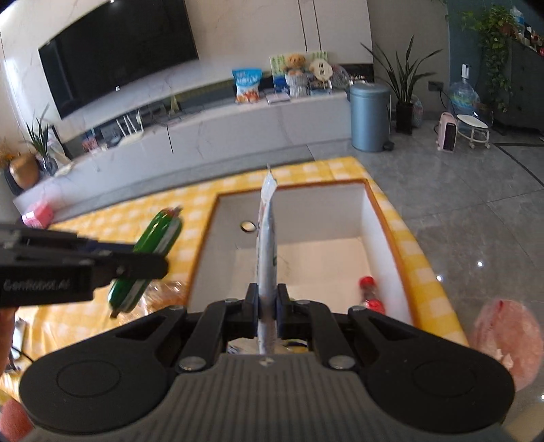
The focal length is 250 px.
- The point at (157, 61) from the point at (326, 134), distance in centimeters?
- 123 centimetres
- What's the depth of the point at (294, 119) in this frame in centimeters?
- 150 centimetres
- Quick sanity check: the point at (326, 134) more than 300 centimetres out from the camera?
- no
- How far does the camera sit from the point at (397, 27) in centimeters?
- 124 centimetres
